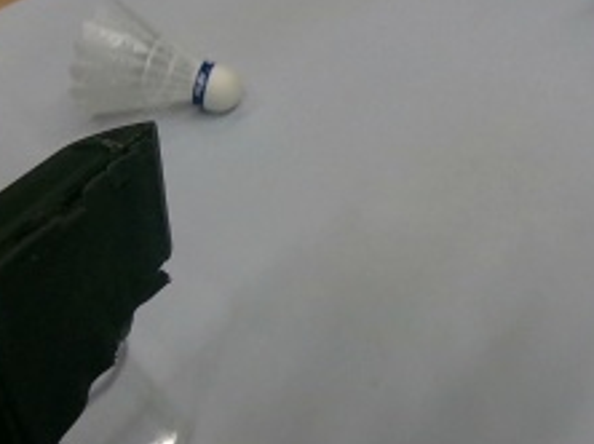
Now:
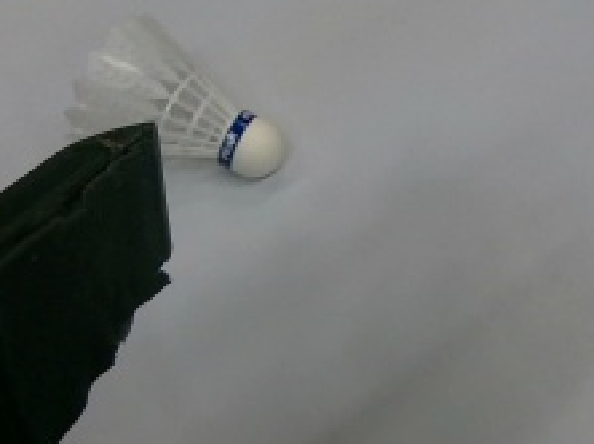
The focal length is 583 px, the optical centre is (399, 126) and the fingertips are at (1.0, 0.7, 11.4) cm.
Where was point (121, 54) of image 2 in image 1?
[107, 22]
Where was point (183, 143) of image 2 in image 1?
[163, 87]
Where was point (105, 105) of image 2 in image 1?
[100, 61]
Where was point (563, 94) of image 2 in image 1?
[443, 28]
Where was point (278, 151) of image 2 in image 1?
[238, 90]
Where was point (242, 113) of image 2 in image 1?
[205, 61]
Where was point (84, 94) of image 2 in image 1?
[83, 53]
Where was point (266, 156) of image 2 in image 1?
[229, 94]
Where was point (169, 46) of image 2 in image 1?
[139, 22]
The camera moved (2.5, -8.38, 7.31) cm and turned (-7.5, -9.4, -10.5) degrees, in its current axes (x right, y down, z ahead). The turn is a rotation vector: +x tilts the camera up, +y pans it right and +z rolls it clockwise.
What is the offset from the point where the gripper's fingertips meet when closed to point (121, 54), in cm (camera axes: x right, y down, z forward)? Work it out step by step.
Match in image 1: (107, 22)
Lens distortion: small
With the camera's turn undone = (107, 22) rotated by (7.5, 9.4, 10.5) degrees = (239, -92)
Disparity in y = -92 - 54 = -146 px
Pixels from centre = -92 - 126 = -218 px
Depth = (focal length * move down - pixels from centre * move ahead) / disparity = (583 * (-8.38) - (-218) * 7.31) / (-146) = (-4885.54 - (-1593.58)) / (-146) = -3291.96 / (-146) = 22.5 cm
Right of the camera = (x - centre x) * depth / focal length = (121 - 399) * 22.5 / 583 = -10.7 cm
Down from the camera = (y - centre y) * depth / focal length = (54 - 126) * 22.5 / 583 = -2.8 cm
Offset = (right, down, depth) - fingertips = (-10.7, -2.8, 22.5) - (1.0, 0.7, 11.4) = (-11.7, -3.5, 11.1) cm
Between the fingers? no
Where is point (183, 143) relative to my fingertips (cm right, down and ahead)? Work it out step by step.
Match in image 1: (163, 87)
Lens distortion: small
With the camera's turn undone = (163, 87) rotated by (7.5, 9.4, 10.5) degrees = (282, -20)
Disparity in y = -20 - 143 = -163 px
Pixels from centre = -20 - 126 = -146 px
Depth = (focal length * move down - pixels from centre * move ahead) / disparity = (583 * (-8.38) - (-146) * 7.31) / (-163) = (-4885.54 - (-1067.26)) / (-163) = -3818.28 / (-163) = 23.4 cm
Right of the camera = (x - centre x) * depth / focal length = (183 - 399) * 23.4 / 583 = -8.7 cm
Down from the camera = (y - centre y) * depth / focal length = (143 - 126) * 23.4 / 583 = 0.7 cm
Offset = (right, down, depth) - fingertips = (-8.7, 0.7, 23.4) - (1.0, 0.7, 11.4) = (-9.7, 0.0, 12.0) cm
Between the fingers? no
